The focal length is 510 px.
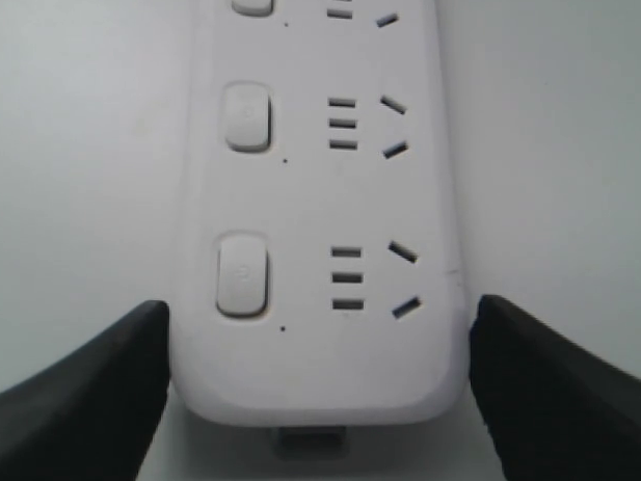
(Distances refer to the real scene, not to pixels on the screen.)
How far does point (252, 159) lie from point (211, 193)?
14mm

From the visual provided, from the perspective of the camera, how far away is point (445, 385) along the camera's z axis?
0.101 m

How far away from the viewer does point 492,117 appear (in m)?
0.177

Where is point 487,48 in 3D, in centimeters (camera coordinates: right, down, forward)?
(6.1, -7.0, 18.6)

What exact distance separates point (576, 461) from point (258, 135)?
0.099 metres

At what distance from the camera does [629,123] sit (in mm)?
186

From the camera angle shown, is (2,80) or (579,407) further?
(2,80)

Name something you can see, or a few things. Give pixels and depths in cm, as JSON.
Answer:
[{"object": "power strip", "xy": [320, 202], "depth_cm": 12.7}]

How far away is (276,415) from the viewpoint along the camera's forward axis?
11.1 cm

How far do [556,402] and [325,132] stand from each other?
8.4 centimetres

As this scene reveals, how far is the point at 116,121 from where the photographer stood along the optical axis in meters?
0.156

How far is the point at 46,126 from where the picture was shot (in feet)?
0.498

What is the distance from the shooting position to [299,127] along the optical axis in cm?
13.2

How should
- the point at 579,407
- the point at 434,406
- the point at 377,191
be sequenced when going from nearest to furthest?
the point at 579,407, the point at 434,406, the point at 377,191

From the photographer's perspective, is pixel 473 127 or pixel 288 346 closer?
pixel 288 346

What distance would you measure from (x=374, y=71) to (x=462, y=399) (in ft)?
0.296

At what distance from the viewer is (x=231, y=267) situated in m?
0.118

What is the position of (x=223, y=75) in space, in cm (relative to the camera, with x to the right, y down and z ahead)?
(-2.6, -4.4, 13.4)
